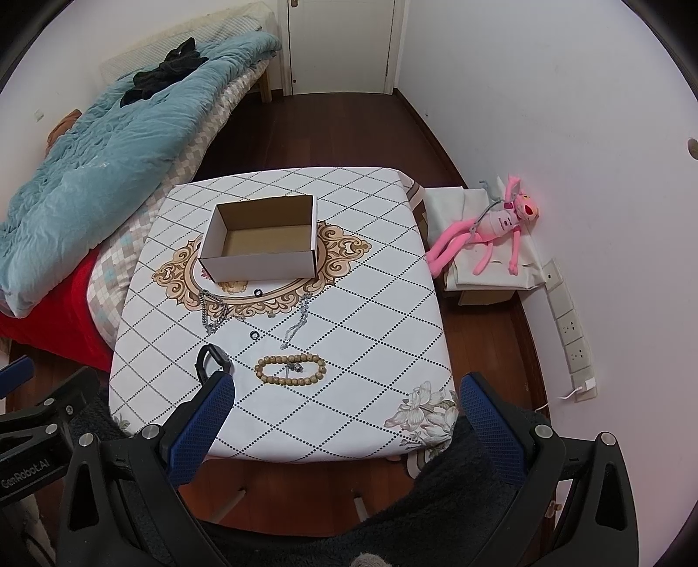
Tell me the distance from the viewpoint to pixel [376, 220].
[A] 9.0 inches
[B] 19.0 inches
B

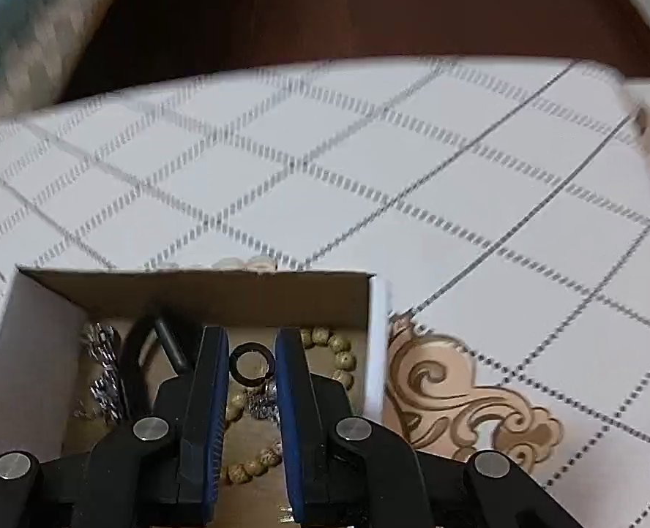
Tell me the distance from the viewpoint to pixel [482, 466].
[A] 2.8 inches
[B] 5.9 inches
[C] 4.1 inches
A

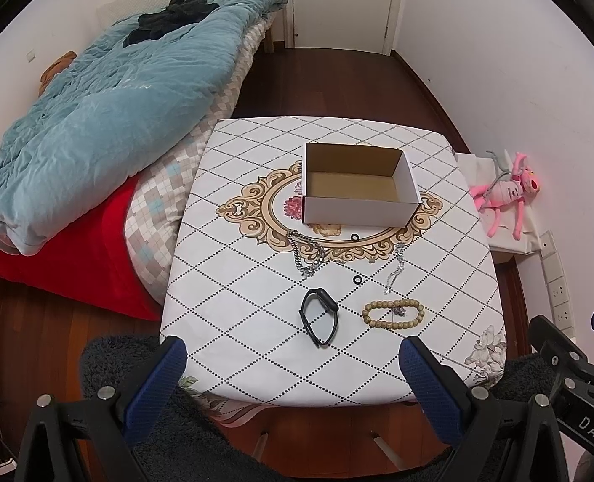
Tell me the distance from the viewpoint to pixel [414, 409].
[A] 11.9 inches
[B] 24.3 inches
B

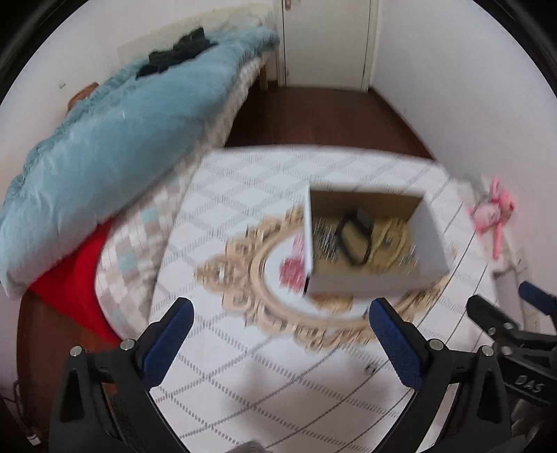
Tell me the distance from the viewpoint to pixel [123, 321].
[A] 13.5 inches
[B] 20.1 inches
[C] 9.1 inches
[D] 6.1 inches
C

